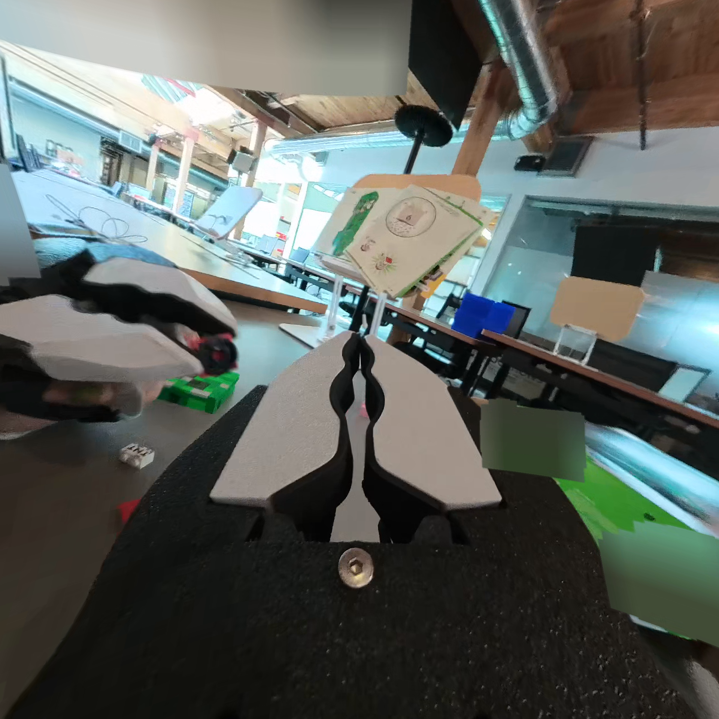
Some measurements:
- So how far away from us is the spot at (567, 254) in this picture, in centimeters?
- 338.8 cm
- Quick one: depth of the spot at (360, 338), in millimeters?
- 123 mm
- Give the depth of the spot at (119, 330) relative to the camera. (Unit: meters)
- 0.114 m
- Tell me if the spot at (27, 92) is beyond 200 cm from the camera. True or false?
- true
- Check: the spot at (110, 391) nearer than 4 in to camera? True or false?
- false
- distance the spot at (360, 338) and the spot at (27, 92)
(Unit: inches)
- 284.2 in
